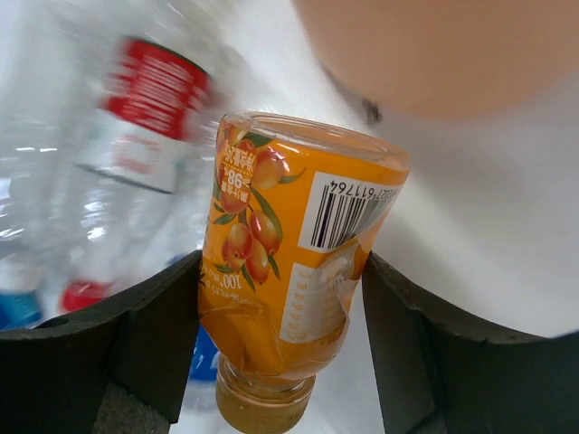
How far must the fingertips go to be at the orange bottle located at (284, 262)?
Looks like 49mm.
